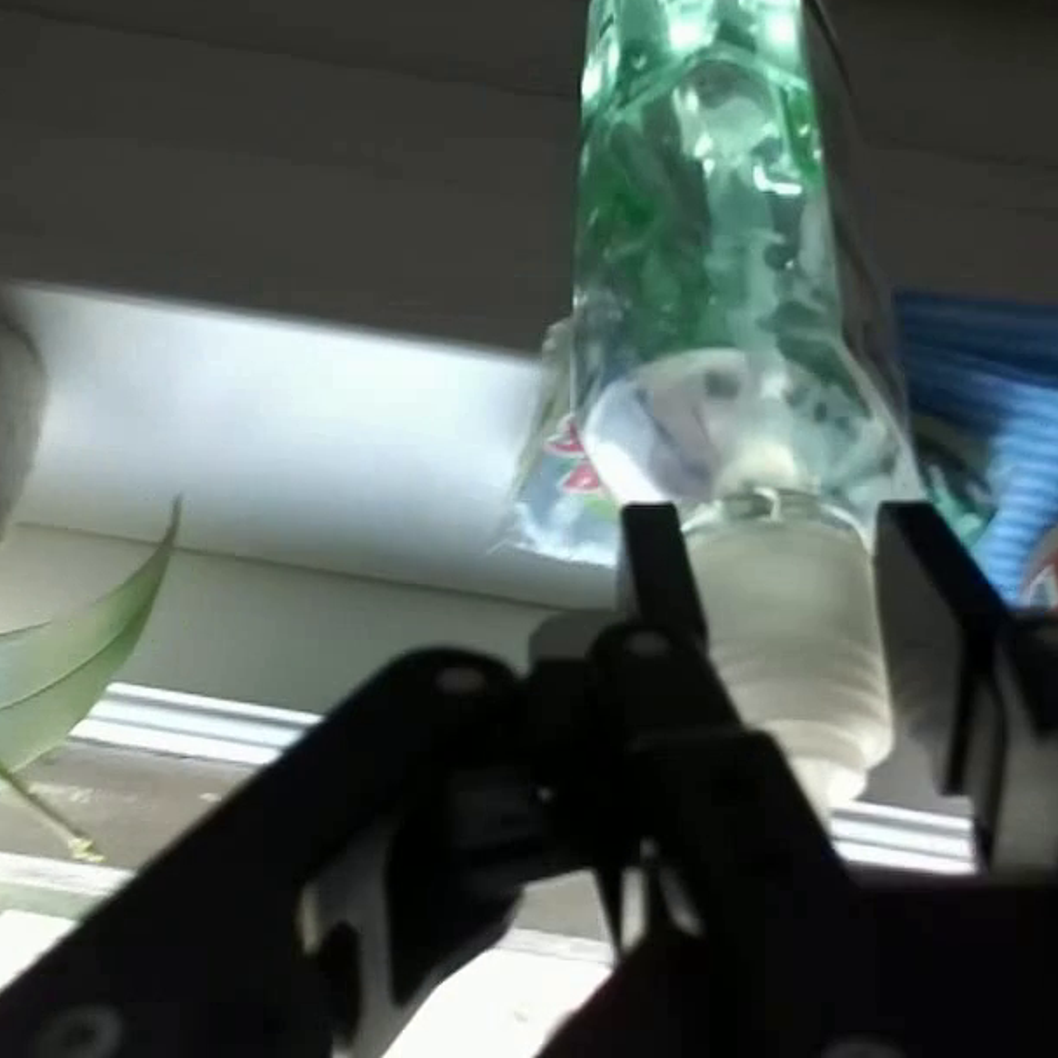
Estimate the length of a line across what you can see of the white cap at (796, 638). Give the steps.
Real span ≈ 3.8 cm
Edges: (771, 519), (833, 805)
Span in the image = √((833 − 771)² + (805 − 519)²) = 293 px
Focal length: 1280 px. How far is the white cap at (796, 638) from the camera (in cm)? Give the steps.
Distance = focal length × real span / span in the image = 1280 × 3.8 / 293 = 16.6 cm
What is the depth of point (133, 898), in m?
0.091
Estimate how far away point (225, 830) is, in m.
0.098
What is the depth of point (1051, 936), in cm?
9.0
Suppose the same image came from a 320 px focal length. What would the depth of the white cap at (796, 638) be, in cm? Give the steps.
Distance = focal length × real span / span in the image = 320 × 3.8 / 293 = 4.2 cm
